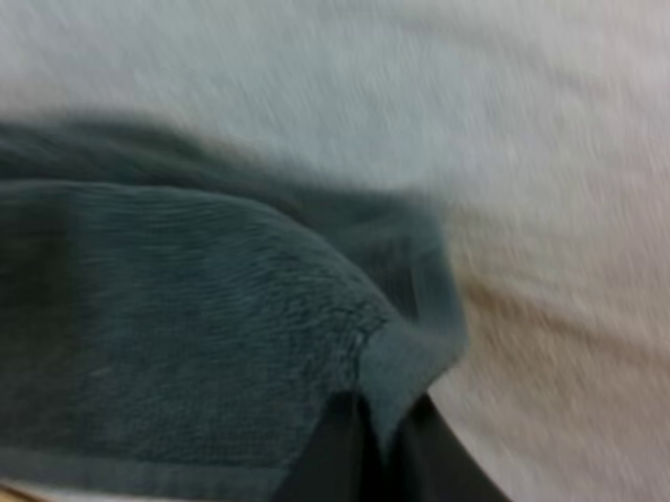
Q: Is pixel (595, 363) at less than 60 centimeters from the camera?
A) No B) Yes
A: B
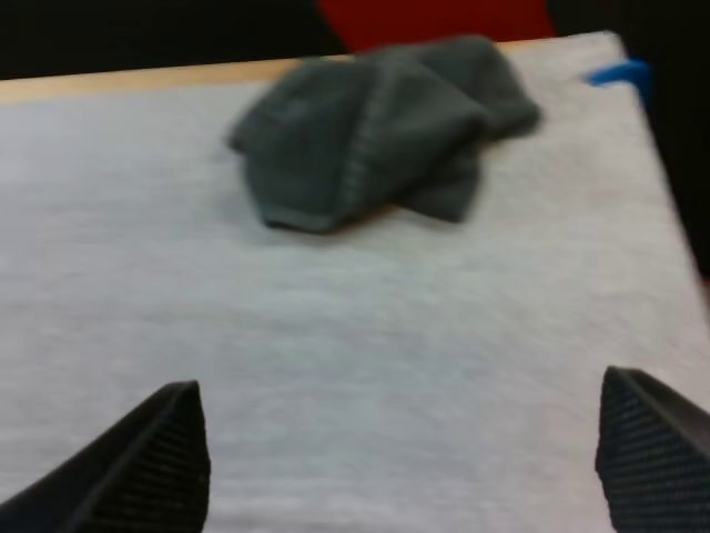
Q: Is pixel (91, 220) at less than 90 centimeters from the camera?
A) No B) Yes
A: B
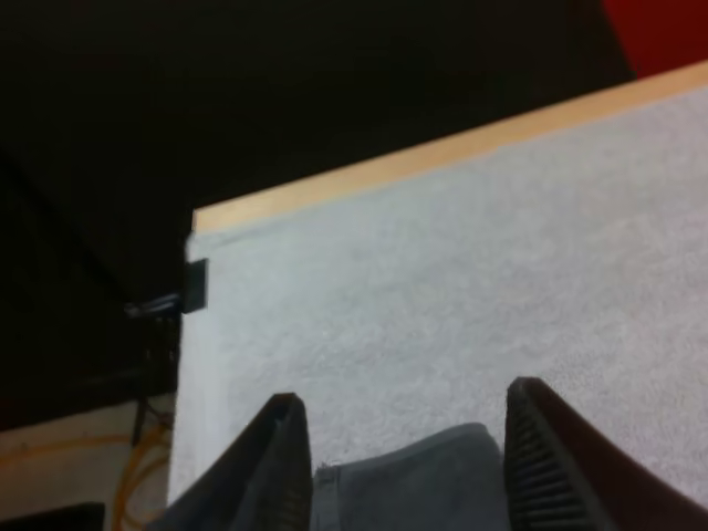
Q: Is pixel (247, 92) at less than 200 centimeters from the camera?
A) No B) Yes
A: B
